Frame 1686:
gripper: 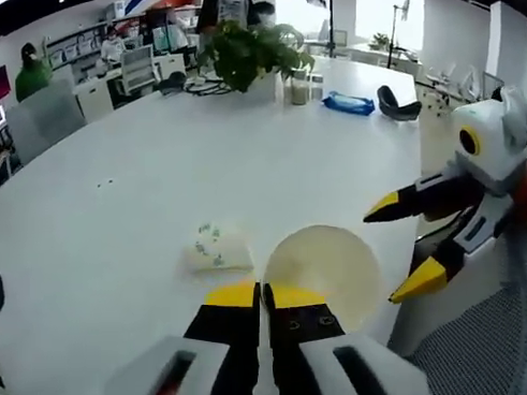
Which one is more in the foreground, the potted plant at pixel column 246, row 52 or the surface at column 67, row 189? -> The surface at column 67, row 189
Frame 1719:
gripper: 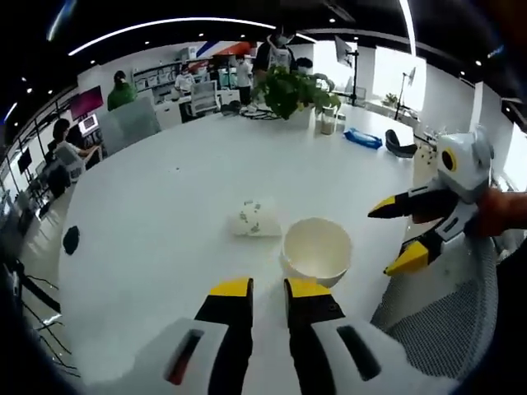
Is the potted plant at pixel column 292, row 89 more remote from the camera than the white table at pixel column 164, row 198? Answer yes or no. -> Yes
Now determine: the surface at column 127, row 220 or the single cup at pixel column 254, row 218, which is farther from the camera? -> The surface at column 127, row 220
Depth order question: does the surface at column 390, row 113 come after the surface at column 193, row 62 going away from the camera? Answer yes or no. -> No
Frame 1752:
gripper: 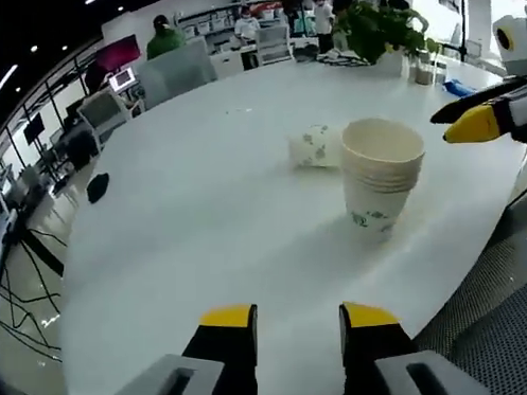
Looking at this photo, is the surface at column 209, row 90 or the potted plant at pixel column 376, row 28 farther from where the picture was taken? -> The surface at column 209, row 90
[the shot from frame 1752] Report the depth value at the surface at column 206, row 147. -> 452 millimeters
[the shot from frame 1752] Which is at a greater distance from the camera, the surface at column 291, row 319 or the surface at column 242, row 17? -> The surface at column 242, row 17
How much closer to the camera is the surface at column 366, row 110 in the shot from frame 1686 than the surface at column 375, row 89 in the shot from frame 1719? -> 2777 millimeters
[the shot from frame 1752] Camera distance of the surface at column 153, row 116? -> 793 millimeters
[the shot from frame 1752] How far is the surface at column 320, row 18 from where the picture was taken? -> 2890 millimeters
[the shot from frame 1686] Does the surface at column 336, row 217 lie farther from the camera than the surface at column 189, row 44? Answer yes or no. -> No
